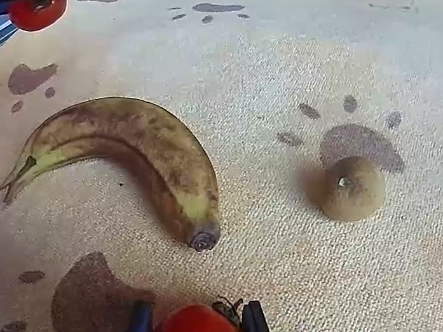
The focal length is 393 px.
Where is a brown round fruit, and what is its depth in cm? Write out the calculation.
Pixel: (350, 197)
Endpoints: (348, 155), (348, 222)
Size in pixels = 222 − 155 = 67 px
True size ≈ 2.6 cm
Distance = focal length × true size / size in pixels = 393 × 2.6 / 67 = 15.3 cm
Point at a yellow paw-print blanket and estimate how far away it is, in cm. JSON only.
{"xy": [421, 67], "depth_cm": 21.5}
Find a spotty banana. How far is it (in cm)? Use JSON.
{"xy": [135, 156], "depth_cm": 17.0}
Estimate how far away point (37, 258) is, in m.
0.16
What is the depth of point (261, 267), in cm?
14.9
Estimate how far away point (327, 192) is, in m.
0.15
